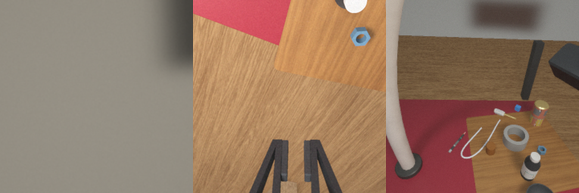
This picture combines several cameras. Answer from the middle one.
So how far away from us is the nut near 361,40 in this picture? A rough figure will do.
Answer:
0.5 m
So how far away from us is the spot at 384,102 in this picture? A rough figure will do.
Answer:
1.7 m
So how far away from us is the spot at 379,104 in this picture? A rough figure will do.
Answer:
1.7 m
So how far away from us is the spot at 366,20 in this picture? A rough figure will do.
Answer:
0.5 m
